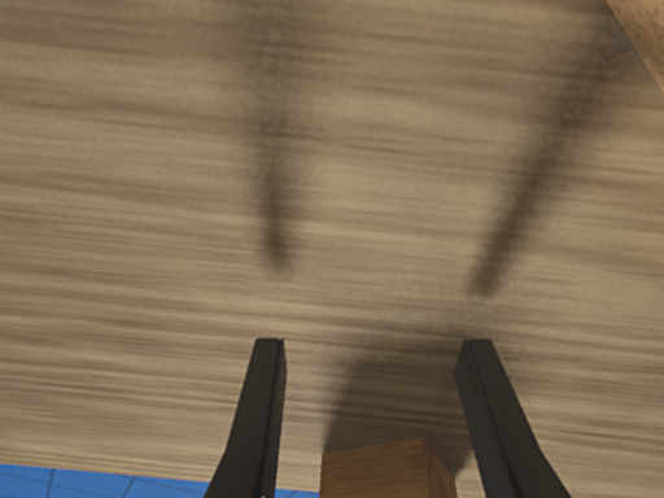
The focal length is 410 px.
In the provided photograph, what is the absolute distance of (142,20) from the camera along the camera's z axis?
6.8cm

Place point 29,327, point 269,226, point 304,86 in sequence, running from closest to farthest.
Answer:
point 304,86
point 269,226
point 29,327

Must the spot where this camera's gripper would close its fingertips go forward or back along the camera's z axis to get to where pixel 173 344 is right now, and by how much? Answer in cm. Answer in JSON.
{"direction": "forward", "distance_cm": 2.1}

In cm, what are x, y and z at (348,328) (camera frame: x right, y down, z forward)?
(0.5, 2.3, 11.7)

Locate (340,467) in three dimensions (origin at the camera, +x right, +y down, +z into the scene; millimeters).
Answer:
(3, 86, 163)

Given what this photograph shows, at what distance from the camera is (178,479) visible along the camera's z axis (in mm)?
196

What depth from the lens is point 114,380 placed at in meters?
0.14

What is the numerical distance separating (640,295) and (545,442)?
0.262ft

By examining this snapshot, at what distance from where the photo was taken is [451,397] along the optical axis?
5.40 inches

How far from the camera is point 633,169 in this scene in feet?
0.26

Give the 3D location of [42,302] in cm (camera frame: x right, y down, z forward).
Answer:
(-8.2, 1.5, 11.7)

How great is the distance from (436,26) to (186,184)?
57 millimetres

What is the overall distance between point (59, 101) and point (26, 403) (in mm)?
132

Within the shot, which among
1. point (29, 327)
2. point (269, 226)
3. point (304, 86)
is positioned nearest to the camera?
point (304, 86)

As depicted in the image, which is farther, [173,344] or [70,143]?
[173,344]

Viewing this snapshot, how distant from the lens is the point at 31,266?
10.7cm

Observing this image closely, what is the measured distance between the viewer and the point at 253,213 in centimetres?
9.2

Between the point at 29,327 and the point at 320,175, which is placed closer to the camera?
the point at 320,175

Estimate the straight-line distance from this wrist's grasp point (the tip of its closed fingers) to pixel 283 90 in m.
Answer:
0.07

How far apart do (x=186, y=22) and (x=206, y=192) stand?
0.03 metres

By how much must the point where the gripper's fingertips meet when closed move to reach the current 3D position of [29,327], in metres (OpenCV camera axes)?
(-0.101, -0.003, 0.019)

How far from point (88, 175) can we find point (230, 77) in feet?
0.13

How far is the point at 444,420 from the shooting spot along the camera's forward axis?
0.484ft

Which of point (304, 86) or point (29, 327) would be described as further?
point (29, 327)

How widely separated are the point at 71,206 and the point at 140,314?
0.122 feet

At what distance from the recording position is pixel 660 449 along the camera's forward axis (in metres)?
0.15
